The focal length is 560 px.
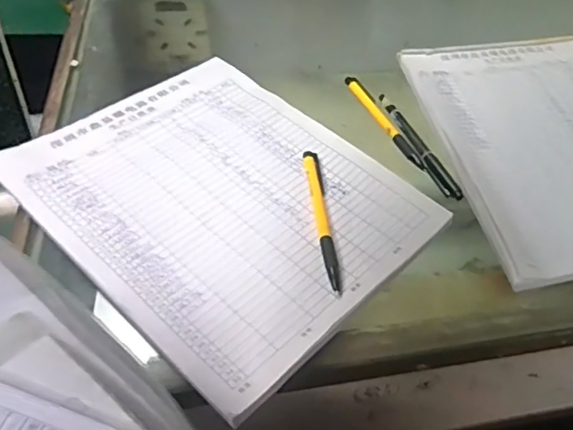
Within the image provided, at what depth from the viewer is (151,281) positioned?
1.298ft

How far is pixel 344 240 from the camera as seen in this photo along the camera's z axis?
0.413m

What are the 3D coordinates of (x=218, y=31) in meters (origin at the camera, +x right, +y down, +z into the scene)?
(-0.089, -0.257, 0.808)

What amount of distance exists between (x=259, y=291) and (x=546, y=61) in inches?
15.40

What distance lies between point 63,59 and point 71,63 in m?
0.015

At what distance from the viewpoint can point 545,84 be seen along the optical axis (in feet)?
1.712

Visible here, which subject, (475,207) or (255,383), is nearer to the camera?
(255,383)

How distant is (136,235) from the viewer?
422mm

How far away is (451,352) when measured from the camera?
37.1 cm

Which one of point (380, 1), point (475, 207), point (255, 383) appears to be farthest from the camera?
point (380, 1)

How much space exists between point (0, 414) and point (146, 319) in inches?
4.43

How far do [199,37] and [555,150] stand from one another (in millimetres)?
516

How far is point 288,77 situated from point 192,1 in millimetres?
169

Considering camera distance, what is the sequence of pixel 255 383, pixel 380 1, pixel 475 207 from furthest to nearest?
pixel 380 1
pixel 475 207
pixel 255 383

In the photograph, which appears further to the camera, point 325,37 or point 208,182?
point 325,37

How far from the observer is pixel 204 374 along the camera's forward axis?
349 millimetres

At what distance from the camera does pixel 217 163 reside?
463 mm

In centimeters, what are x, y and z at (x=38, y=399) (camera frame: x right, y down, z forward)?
(-10.6, 8.1, 27.0)

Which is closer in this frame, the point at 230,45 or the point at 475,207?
the point at 475,207

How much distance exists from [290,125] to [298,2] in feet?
1.286

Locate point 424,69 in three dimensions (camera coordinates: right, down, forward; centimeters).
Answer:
(13.9, -14.6, 54.0)

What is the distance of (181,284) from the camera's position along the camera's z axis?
0.394 meters

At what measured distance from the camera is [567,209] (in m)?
0.422
